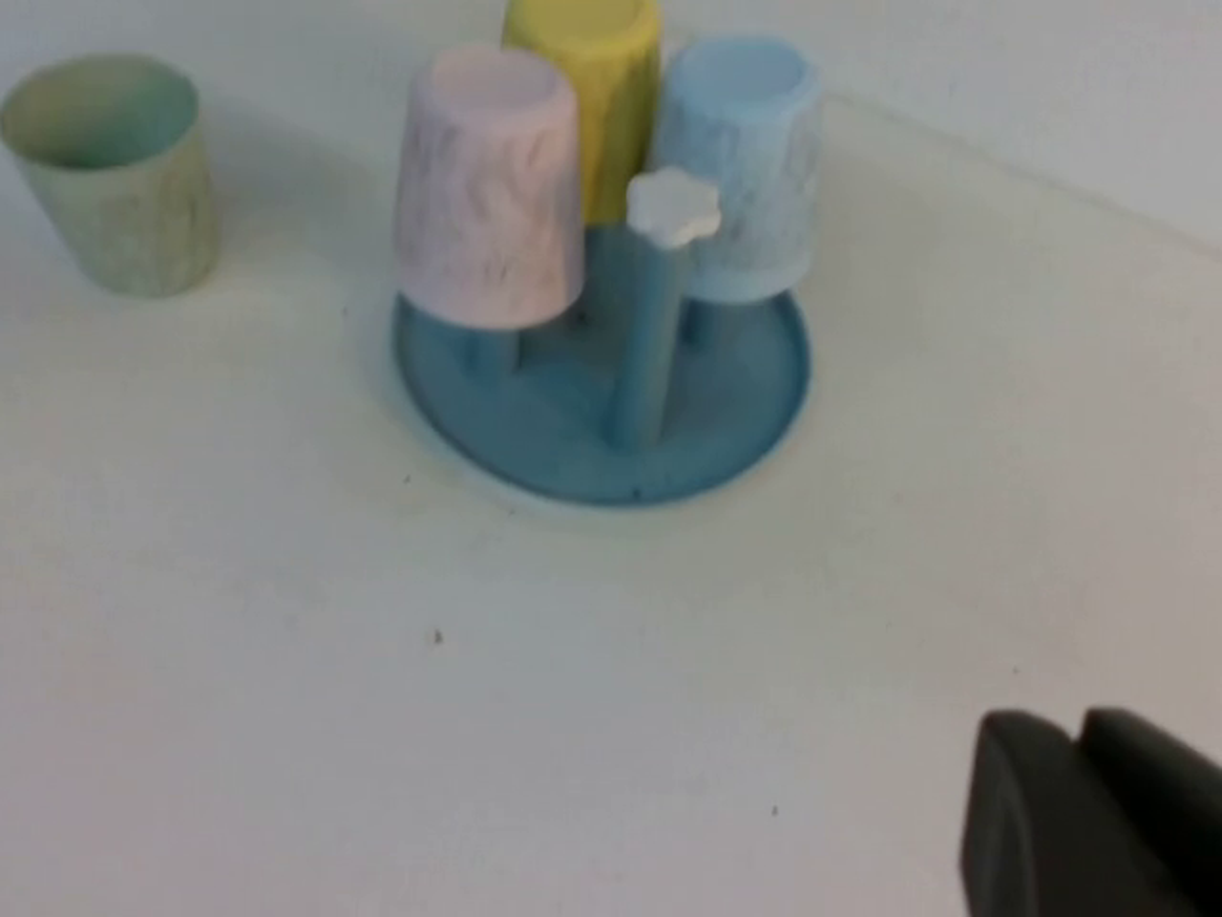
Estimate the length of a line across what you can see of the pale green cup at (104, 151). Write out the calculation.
Actual span: about 9.8 cm
Endpoints: (90, 58), (126, 292)
Span in the image = sqrt((126 - 90)^2 + (292 - 58)^2) = 237 px
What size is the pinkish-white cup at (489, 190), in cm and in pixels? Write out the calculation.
Actual span: about 10.0 cm
Endpoints: (489, 46), (489, 329)
Span in the image = 329 - 46 = 283 px
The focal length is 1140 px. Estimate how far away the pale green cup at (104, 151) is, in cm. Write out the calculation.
Distance from the camera = focal length * actual span / span in the image = 1140 * 9.8 / 237 = 47.1 cm
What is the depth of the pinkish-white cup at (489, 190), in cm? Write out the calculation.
Distance from the camera = focal length * actual span / span in the image = 1140 * 10.0 / 283 = 40.3 cm
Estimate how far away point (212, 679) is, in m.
0.423
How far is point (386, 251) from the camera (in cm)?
55.1
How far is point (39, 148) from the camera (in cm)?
48.9
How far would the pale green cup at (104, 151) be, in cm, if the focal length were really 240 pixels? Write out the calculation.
Distance from the camera = focal length * actual span / span in the image = 240 * 9.8 / 237 = 9.9 cm
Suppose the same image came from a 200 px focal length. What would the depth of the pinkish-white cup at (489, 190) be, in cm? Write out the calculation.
Distance from the camera = focal length * actual span / span in the image = 200 * 10.0 / 283 = 7.1 cm
